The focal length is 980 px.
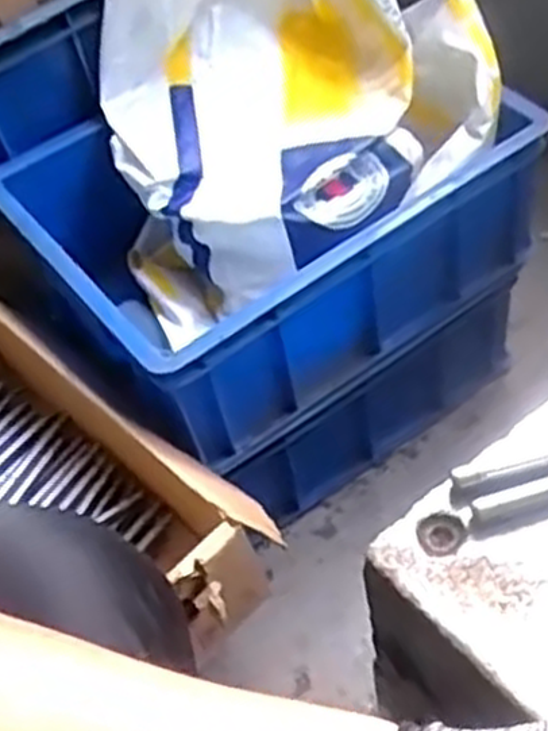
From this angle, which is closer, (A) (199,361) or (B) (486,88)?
(A) (199,361)

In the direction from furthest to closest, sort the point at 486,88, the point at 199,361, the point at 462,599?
the point at 486,88 > the point at 199,361 > the point at 462,599

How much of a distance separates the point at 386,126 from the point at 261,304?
236 millimetres

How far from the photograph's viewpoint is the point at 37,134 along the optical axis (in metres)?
0.892

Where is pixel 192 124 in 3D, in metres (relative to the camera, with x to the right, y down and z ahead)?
(-0.067, -0.201, 0.892)

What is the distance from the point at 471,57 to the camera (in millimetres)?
815

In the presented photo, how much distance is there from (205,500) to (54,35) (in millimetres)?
402

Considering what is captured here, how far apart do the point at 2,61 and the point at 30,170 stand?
0.090 m

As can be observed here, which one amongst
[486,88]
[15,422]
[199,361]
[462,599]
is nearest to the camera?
[462,599]

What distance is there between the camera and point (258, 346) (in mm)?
770

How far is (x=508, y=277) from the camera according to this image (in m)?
0.919

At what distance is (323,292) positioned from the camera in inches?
30.77

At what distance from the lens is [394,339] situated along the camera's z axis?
2.902 ft

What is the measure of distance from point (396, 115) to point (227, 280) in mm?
200

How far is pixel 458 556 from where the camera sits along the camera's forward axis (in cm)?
41.8

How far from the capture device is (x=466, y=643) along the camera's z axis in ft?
1.281

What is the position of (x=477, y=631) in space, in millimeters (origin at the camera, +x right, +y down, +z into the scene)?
(84, 110, 394)

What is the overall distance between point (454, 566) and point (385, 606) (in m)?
0.055

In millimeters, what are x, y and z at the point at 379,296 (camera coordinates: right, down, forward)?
(89, -56, 832)

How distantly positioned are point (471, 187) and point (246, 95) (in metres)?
0.234

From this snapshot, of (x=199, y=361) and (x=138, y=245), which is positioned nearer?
(x=199, y=361)

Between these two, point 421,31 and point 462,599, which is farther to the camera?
point 421,31

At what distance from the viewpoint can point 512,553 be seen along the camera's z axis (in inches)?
16.27
